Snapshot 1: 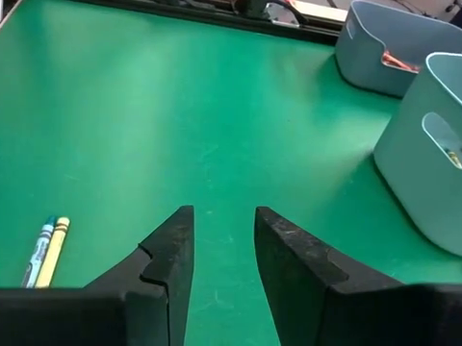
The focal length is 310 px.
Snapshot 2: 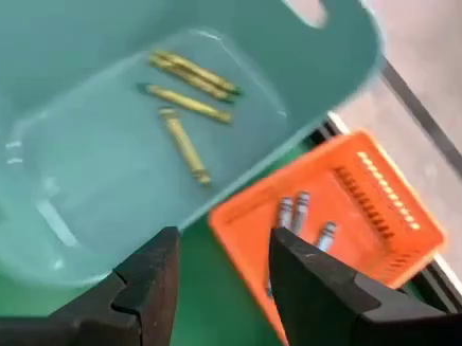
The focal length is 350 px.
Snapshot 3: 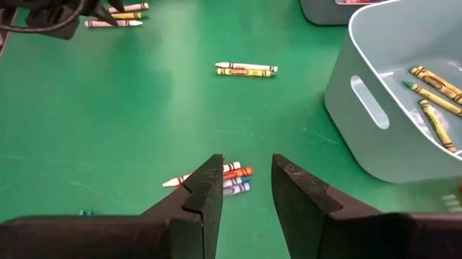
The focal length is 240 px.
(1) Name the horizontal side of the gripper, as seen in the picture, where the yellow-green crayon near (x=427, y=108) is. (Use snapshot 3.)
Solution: right
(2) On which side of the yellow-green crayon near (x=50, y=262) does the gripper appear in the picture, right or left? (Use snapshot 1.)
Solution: right
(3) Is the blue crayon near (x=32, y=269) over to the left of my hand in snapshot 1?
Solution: yes
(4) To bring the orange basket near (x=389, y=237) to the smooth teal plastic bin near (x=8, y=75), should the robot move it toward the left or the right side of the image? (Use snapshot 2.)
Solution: left
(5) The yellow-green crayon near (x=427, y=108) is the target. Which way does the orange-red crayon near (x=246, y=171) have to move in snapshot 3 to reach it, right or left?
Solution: right
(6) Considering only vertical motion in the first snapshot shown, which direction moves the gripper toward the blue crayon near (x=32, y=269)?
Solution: down
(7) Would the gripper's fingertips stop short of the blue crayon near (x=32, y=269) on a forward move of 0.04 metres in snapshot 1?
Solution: yes
